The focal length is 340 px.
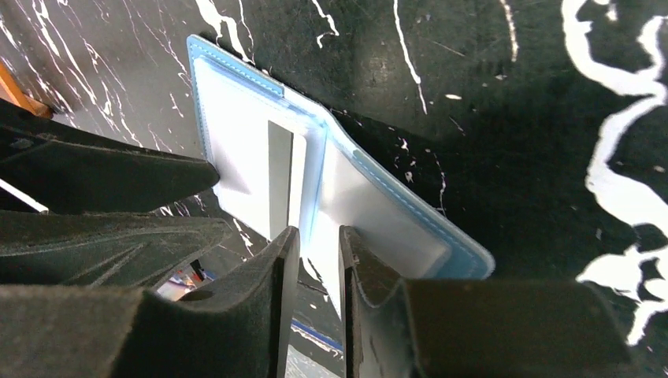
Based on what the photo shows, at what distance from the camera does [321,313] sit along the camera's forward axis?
26.2cm

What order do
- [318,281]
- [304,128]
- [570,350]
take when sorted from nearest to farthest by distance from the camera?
[570,350], [304,128], [318,281]

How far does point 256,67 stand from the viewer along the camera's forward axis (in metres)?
0.144

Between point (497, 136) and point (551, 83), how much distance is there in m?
0.020

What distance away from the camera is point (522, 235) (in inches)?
4.47

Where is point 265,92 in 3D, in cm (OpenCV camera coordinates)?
(-3.0, -4.2, 14.5)

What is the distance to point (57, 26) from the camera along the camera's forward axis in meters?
0.244

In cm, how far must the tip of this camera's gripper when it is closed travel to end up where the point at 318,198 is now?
1.8

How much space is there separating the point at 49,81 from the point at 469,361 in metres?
0.438

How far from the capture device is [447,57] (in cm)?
9.6

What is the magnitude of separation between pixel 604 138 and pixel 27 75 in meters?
0.496

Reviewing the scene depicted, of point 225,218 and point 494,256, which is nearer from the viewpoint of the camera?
point 494,256

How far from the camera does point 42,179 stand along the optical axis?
0.483ft

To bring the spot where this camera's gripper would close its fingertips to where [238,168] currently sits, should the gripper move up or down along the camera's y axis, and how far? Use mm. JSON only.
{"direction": "up", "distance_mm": 30}

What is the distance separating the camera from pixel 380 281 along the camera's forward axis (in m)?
0.084

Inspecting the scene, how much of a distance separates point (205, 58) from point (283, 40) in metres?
0.050

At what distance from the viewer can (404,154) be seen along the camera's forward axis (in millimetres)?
124

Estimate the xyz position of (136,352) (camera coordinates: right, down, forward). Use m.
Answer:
(-0.022, 0.018, 0.037)

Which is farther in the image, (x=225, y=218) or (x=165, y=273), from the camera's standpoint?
(x=225, y=218)

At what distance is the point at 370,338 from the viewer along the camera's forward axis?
6.3 centimetres

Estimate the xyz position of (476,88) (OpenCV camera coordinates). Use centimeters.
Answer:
(4.0, -2.9, 9.6)

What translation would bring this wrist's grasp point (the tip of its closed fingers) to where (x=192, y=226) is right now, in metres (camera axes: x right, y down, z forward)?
(-0.055, -0.003, 0.001)

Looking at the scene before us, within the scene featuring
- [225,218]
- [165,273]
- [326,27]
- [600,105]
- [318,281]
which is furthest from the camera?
[225,218]

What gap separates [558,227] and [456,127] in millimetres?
44

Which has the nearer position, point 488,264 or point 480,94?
point 480,94

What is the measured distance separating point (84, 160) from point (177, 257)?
2.30 inches

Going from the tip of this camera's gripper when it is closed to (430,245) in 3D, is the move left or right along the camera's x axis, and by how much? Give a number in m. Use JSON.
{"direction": "right", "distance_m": 0.044}
